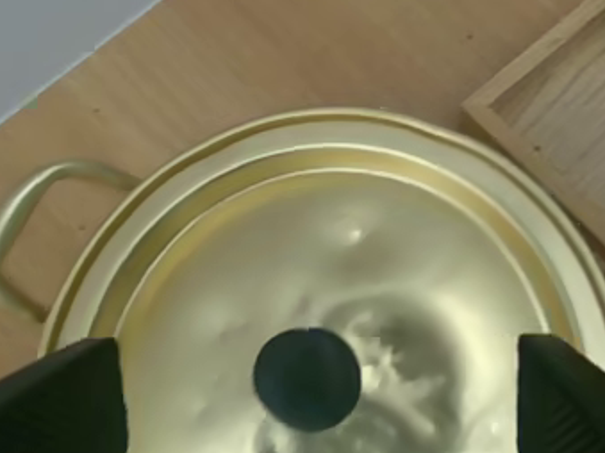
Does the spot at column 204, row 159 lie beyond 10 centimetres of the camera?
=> yes
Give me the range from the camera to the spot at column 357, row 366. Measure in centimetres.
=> 19.4 centimetres
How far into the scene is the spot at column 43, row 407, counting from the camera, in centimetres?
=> 9.8 centimetres
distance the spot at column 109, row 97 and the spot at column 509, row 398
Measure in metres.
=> 0.228 metres
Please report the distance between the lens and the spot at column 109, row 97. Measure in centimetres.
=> 32.8 centimetres
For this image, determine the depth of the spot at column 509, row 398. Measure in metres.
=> 0.188 metres
